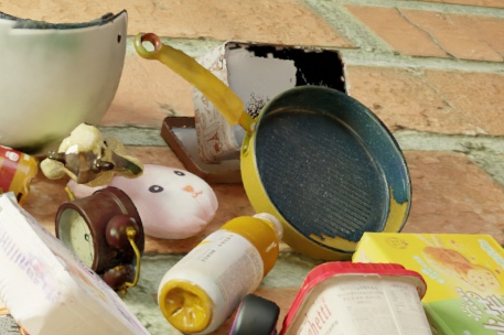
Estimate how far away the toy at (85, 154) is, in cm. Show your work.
Opposite edges: (42, 158), (141, 174)
Actual size ≈ 10.1 cm
Size in the image = √((141 − 42)² + (174 − 158)²) = 100 px
Focal length ≈ 1010 px
Distance = focal length × actual size ÷ size in the image = 1010 × 10.1 ÷ 100 = 102.0 cm
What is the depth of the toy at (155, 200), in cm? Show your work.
Opposite edges: (69, 180), (181, 240)
Actual size ≈ 13.3 cm
Size in the image = √((181 − 69)² + (240 − 180)²) = 127 px
Distance = focal length × actual size ÷ size in the image = 1010 × 13.3 ÷ 127 = 105.8 cm
